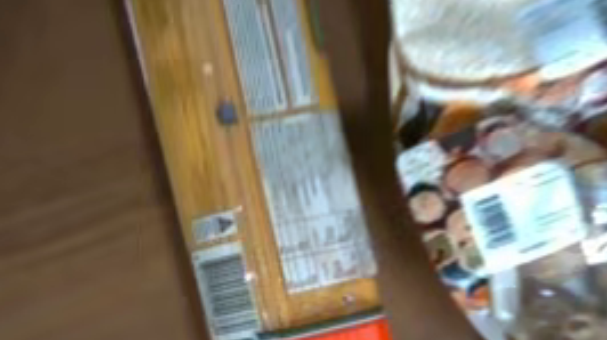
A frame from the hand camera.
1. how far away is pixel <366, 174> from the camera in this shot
That's 37.4cm.
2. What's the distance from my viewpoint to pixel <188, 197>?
35.2cm.
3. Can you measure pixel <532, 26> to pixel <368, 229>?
About 12.5cm.
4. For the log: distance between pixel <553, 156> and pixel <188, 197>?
I get 16.8cm.
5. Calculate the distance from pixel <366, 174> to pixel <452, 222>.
My estimate is 6.0cm.
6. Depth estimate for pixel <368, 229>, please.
Its depth is about 37.2cm.
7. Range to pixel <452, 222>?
Looks like 33.1cm.
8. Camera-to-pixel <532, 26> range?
Approximately 33.7cm.
